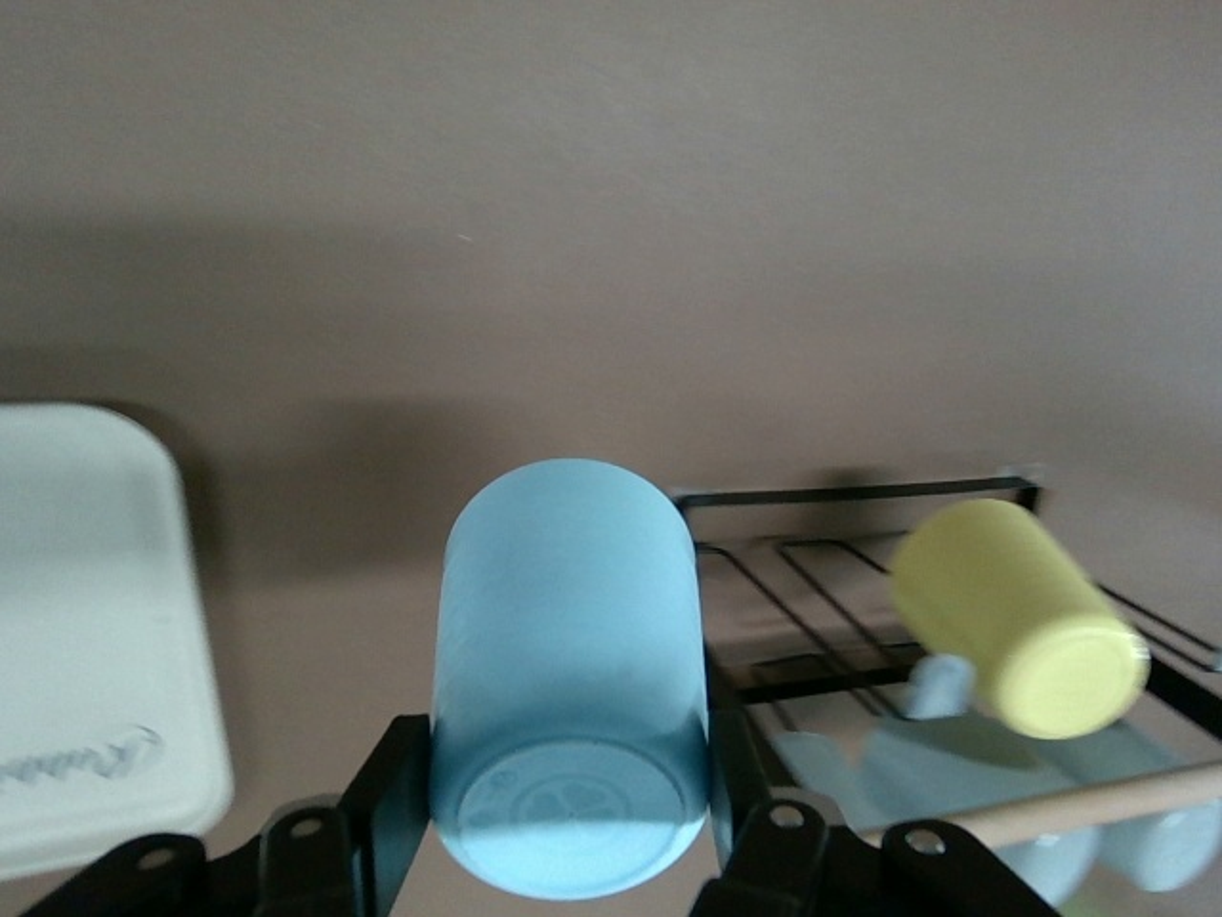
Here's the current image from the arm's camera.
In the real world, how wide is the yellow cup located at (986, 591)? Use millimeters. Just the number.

57

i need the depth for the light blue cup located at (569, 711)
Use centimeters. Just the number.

13.1

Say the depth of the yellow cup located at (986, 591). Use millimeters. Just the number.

291

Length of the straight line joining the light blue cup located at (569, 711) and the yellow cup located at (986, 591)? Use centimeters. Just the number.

22.2

